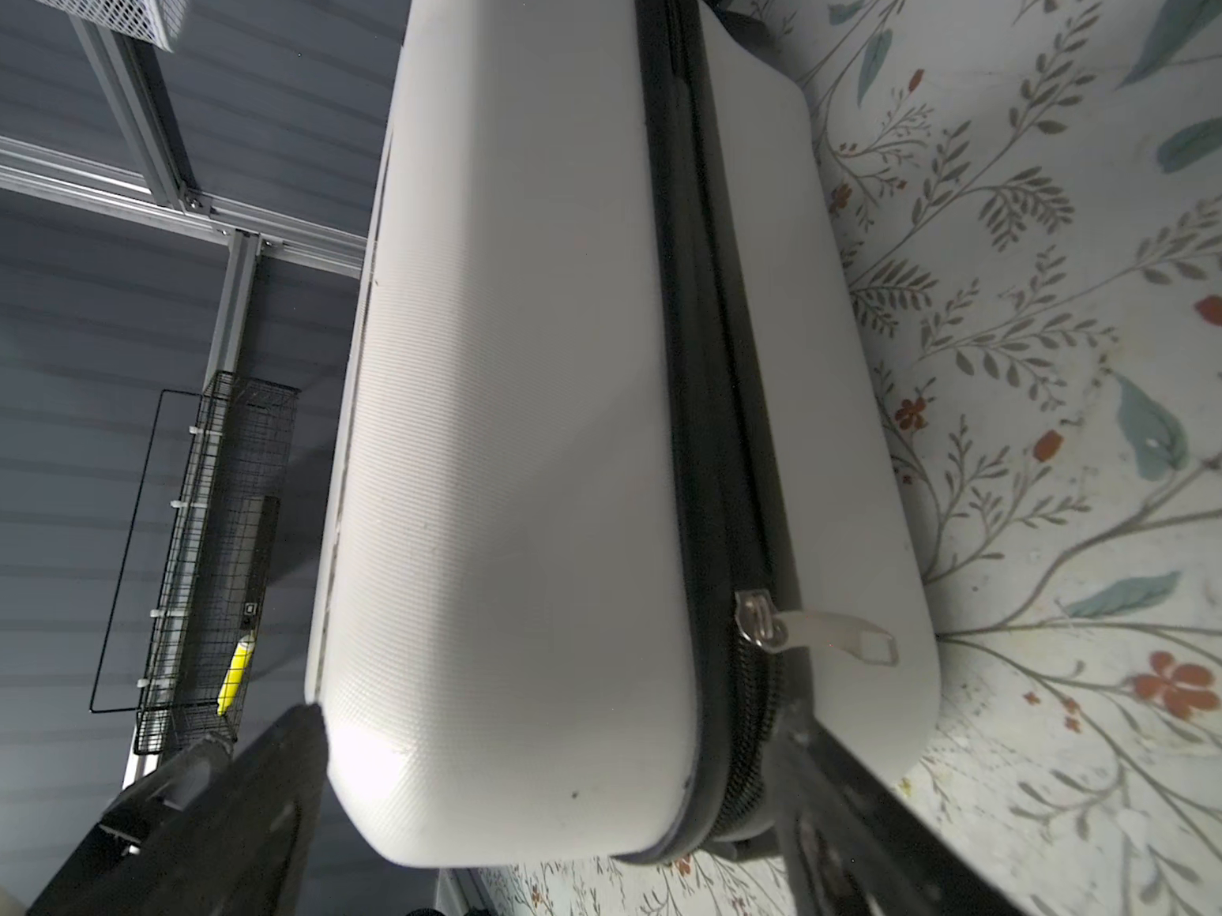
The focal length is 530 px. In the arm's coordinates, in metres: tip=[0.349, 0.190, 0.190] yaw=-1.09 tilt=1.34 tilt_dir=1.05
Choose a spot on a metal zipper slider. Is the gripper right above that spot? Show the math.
Metal zipper slider: at (776, 630)
Where the gripper would land: (1082, 731)
Gap right in the picture ≈ -0.011 m
Gap up in the picture ≈ 0.023 m
Picture right, in the arm's axes = (cos(yaw), sin(yaw)) = (cos(-1.09), sin(-1.09)) = (0.462, -0.887)
Picture up, in the arm's axes = (-sin(yaw), cos(yaw)) = (0.887, 0.462)
Move = gap right × picture right + gap up × picture up = -0.011 × (0.462, -0.887) + 0.023 × (0.887, 0.462) = (0.015, 0.020) m
Goal = tip + move = (0.349, 0.190) + (0.015, 0.020) = (0.364, 0.210) m
Distance to move = √(0.015² + 0.020²) = 0.025 m
Lined up (within 0.02 m)? 0.025 ≥ 0.02, so no
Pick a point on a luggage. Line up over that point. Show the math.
Luggage: at (613, 478)
Where the gripper would land: (1082, 731)
Gap right in the picture ≈ -0.010 m
Gap up in the picture ≈ 0.055 m
Picture right, in the arm's axes = (cos(yaw), sin(yaw)) = (cos(-1.09), sin(-1.09)) = (0.462, -0.887)
Picture up, in the arm's axes = (-sin(yaw), cos(yaw)) = (0.887, 0.462)
Move = gap right × picture right + gap up × picture up = -0.010 × (0.462, -0.887) + 0.055 × (0.887, 0.462) = (0.044, 0.034) m
Goal = tip + move = (0.349, 0.190) + (0.044, 0.034) = (0.393, 0.224) m
Distance to move = √(0.044² + 0.034²) = 0.056 m
Lined up before the move (within 0.02 m)? 0.056 ≥ 0.02, so no
